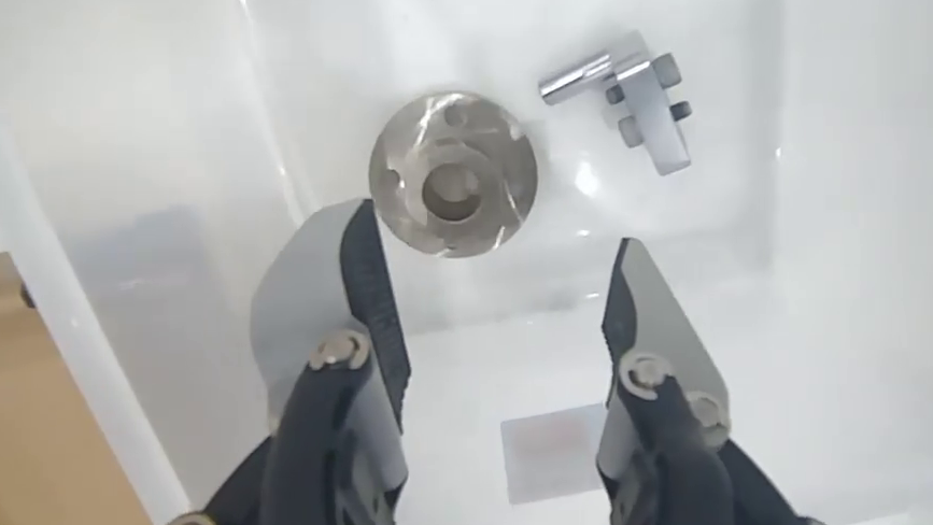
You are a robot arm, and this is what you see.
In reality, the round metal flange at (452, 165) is 2.2 inches wide.
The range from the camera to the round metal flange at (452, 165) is 6.7 inches.
